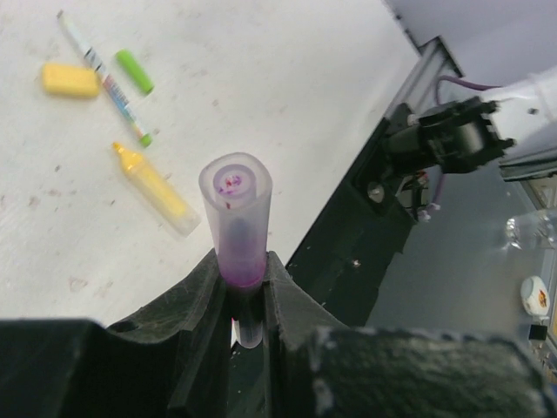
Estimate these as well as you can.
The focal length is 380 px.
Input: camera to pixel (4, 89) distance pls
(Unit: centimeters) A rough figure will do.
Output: 28 cm, roughly.
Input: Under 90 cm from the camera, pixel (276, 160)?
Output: Yes.
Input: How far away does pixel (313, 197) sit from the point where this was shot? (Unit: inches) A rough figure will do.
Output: Roughly 18 in from the viewpoint.
